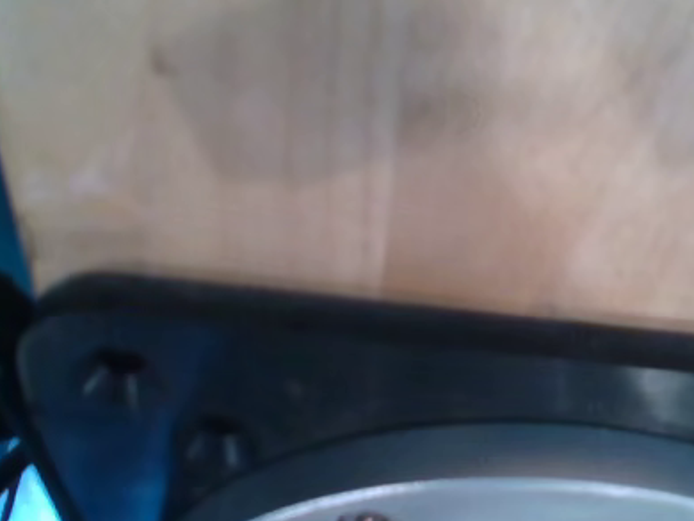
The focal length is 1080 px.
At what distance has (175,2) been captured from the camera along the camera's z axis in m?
0.104

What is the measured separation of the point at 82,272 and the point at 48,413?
0.022m

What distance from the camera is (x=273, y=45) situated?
105 millimetres

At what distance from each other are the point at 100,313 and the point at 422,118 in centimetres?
4.6

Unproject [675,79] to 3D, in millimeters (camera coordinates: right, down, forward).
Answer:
(31, -17, 103)

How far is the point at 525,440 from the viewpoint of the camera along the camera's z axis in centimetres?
13.1

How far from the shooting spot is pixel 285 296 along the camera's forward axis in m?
0.131

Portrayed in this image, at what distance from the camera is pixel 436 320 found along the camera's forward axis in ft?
0.427

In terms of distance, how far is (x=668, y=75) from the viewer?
0.338 ft

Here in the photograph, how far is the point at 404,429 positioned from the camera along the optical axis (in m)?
0.136

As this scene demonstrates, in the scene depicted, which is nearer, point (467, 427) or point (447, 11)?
point (447, 11)

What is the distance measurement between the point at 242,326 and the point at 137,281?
1.4 cm

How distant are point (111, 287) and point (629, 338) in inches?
2.46

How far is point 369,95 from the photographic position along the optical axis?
0.109 metres

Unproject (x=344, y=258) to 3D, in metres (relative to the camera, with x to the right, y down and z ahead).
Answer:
(0.000, 0.000, 0.126)

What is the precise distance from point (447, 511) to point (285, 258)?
0.129 feet

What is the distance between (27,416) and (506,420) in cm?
6.2

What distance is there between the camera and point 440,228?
121 mm

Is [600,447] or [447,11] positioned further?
[600,447]

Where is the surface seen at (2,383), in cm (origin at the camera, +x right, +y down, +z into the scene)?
(-4.4, 1.6, 14.3)
